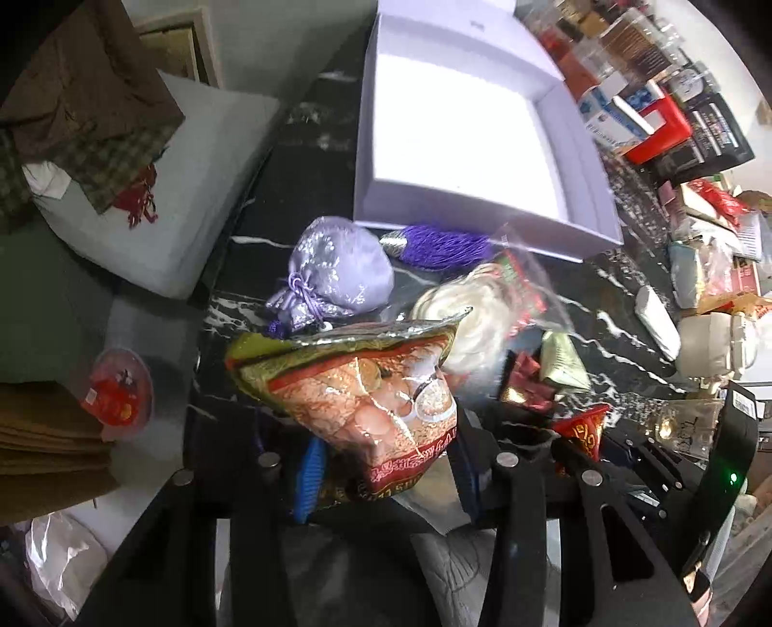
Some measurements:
What are the coordinates, in metres, of the purple pouch in a camera-centered frame with axes x right, y up, z backward?
(-0.022, 0.028, -0.152)
